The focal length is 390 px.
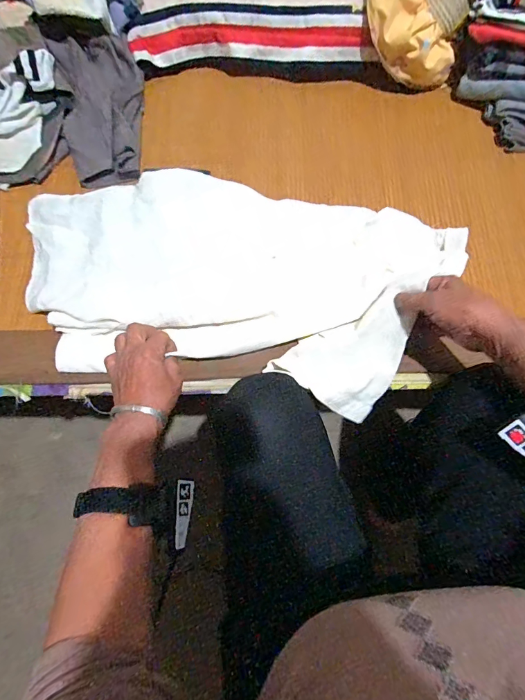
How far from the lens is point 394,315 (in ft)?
1.515

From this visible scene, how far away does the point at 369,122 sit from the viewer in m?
0.618

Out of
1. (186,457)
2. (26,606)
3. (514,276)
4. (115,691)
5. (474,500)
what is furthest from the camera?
(26,606)

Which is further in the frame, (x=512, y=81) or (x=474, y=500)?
(x=512, y=81)

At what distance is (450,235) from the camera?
0.538 metres

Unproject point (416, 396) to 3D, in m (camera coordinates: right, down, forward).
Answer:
(0.201, 0.061, 0.505)

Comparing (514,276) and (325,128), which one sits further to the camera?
(325,128)

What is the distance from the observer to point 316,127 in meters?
0.607

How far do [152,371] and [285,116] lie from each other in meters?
0.466

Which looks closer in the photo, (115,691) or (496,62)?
(115,691)

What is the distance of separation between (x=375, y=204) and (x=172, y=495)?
1.616 ft

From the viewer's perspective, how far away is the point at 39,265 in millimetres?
542

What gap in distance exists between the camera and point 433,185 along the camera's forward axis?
59.1cm

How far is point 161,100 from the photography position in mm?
610

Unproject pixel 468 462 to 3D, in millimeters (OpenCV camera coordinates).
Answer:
(251, 137, 471)

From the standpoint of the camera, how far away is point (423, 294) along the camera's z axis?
1.376 ft

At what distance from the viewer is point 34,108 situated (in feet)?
1.923

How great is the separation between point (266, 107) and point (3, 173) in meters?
0.412

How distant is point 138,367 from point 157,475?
0.115 metres

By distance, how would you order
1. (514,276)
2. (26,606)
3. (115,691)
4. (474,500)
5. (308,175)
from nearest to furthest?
(115,691), (474,500), (514,276), (308,175), (26,606)

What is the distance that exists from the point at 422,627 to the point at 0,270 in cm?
63.7

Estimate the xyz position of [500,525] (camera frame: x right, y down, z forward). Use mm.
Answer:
(269, 198, 437)

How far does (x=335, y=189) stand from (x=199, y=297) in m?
0.280
